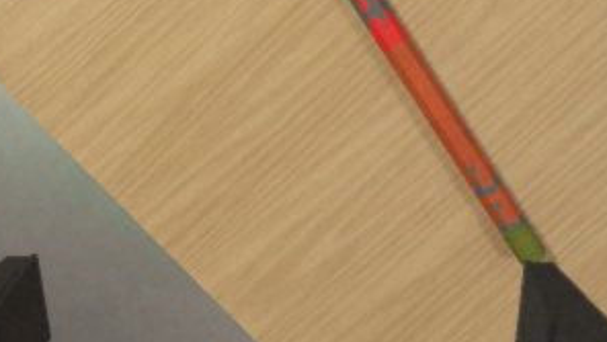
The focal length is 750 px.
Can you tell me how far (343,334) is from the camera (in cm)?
22.2

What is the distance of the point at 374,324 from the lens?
222 millimetres

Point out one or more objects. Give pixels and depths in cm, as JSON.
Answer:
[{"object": "pencil", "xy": [419, 80], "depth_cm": 20.0}]

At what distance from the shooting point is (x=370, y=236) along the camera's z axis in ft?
0.71

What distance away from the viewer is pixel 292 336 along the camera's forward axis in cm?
22.3

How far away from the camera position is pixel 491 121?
209mm
